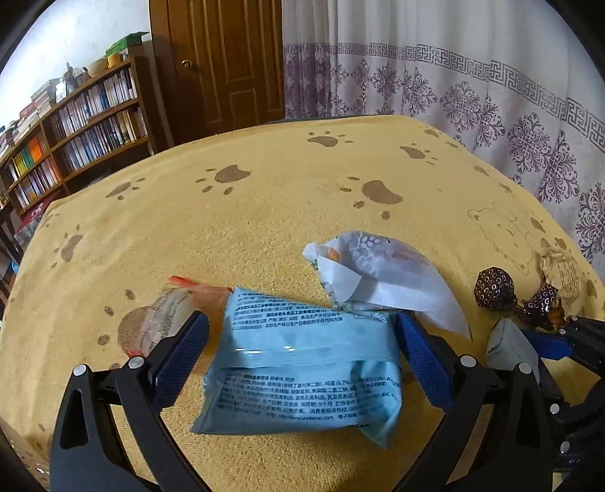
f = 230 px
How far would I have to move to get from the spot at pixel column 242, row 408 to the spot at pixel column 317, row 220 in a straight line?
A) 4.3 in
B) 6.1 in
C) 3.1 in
B)

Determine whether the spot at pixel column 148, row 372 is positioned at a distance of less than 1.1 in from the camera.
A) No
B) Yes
A)

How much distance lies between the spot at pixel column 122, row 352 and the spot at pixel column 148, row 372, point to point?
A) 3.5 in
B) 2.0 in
A)

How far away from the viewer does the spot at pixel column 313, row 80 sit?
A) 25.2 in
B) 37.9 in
B)

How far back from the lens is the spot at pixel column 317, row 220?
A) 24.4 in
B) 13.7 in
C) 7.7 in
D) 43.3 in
C)

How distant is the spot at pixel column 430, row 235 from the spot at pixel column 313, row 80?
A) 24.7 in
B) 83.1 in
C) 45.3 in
C)

